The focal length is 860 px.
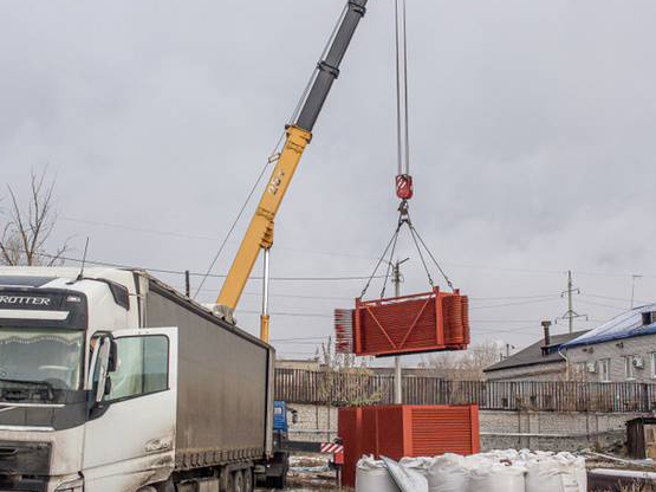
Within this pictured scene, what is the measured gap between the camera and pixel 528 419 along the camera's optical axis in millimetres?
38608

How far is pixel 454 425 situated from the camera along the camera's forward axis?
18.4 meters

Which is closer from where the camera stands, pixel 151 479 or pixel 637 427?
pixel 151 479

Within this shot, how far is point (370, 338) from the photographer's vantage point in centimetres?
1877

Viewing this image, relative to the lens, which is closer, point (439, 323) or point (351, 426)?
point (439, 323)

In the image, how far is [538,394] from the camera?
133 ft

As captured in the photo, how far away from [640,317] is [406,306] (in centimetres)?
4191

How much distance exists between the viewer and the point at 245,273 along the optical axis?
2071 centimetres

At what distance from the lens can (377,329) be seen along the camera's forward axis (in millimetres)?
18603

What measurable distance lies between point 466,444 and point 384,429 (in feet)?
5.73

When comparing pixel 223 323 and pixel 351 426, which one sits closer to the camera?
pixel 223 323

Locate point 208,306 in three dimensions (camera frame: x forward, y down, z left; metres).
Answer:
(14.57, 1.03, 2.03)

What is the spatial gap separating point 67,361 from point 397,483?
275 inches

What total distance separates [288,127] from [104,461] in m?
14.1

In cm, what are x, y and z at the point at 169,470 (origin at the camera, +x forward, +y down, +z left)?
(1052, 275, 195)

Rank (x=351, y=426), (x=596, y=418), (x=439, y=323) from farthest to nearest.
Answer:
(x=596, y=418) > (x=351, y=426) > (x=439, y=323)

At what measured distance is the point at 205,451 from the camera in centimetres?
1288

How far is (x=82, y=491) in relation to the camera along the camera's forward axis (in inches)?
336

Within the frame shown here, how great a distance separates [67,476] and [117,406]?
3.19 ft

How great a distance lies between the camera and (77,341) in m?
8.90

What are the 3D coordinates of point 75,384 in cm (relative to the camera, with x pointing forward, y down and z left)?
(873, 142, 259)

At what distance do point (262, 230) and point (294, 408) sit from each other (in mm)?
15051

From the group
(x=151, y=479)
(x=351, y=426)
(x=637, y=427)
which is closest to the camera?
(x=151, y=479)
